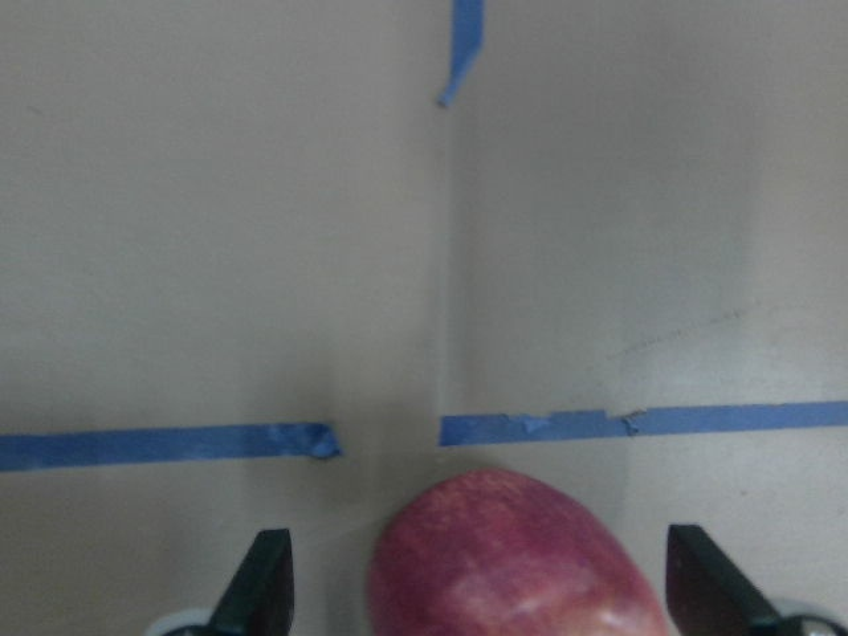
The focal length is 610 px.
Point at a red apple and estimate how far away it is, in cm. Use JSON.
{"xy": [493, 555], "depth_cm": 15.3}
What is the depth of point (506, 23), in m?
0.18
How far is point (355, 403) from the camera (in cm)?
18.4
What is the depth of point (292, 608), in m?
0.15
